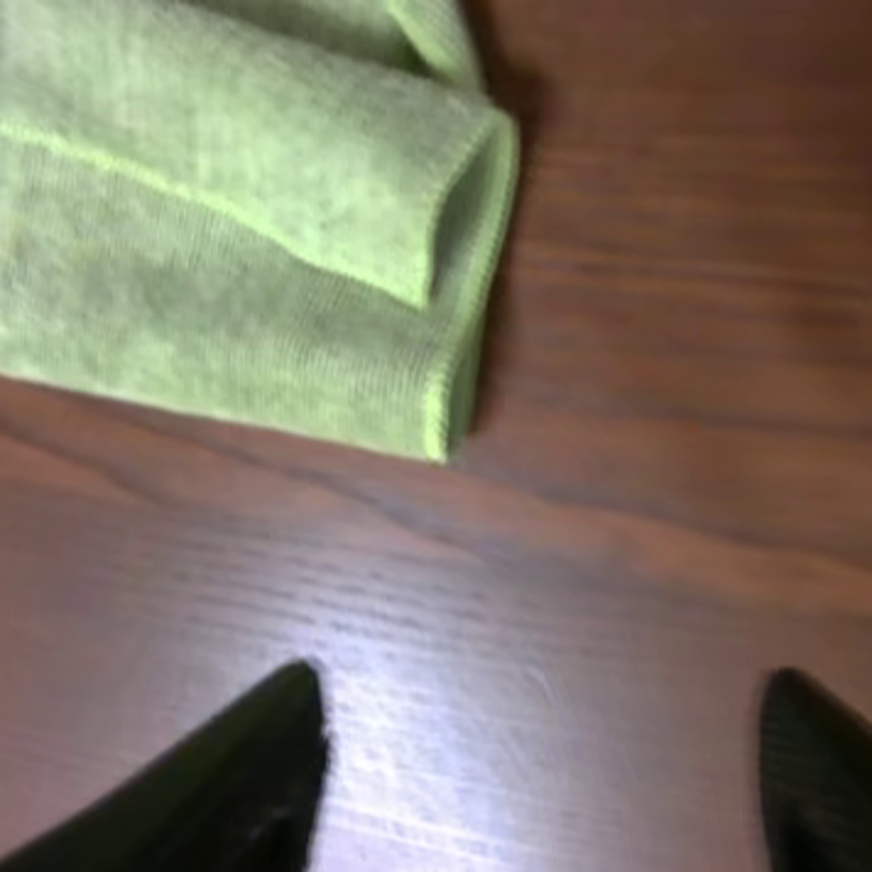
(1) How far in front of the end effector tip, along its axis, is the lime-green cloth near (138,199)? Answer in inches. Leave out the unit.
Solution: 6.0
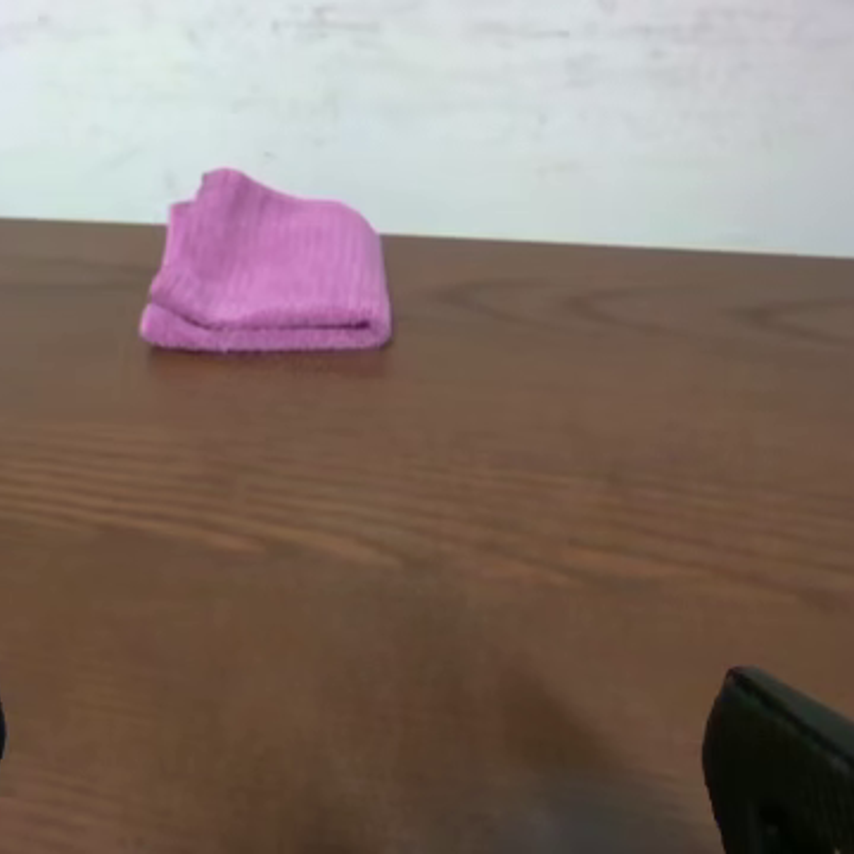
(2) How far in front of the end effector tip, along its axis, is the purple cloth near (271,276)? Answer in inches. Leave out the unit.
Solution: 16.0
